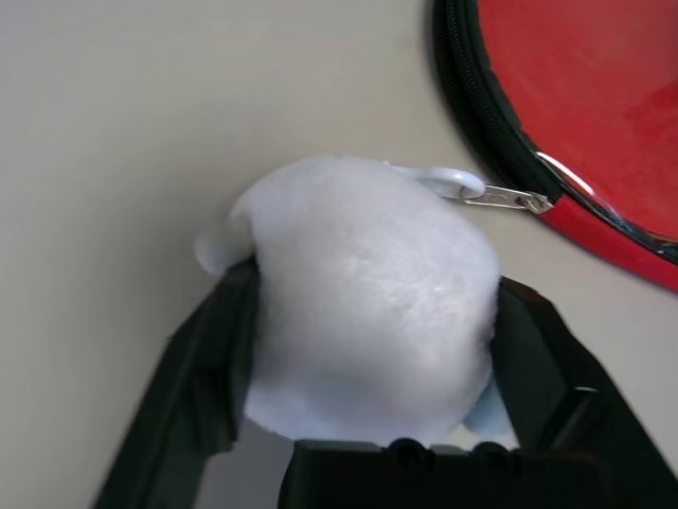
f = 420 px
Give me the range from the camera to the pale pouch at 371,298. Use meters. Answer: 0.105 m
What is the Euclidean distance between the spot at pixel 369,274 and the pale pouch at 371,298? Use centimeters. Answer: 0.6 cm
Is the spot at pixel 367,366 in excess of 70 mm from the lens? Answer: yep
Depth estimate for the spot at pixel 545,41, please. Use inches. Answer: 7.2 in
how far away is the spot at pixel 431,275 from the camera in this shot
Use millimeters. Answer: 110 mm
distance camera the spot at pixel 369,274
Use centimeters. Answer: 10.6 cm
